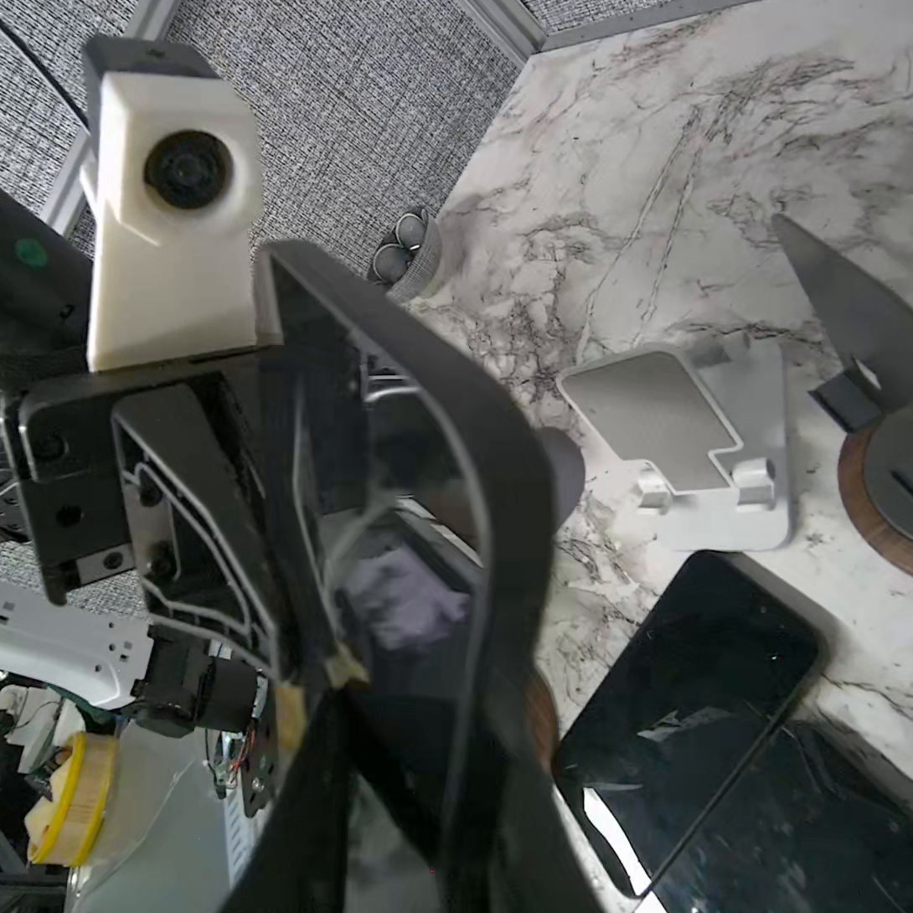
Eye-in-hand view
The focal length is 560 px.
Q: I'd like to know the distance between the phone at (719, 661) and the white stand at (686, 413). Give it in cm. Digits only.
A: 11.1
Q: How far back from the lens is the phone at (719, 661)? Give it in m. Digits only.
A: 0.264
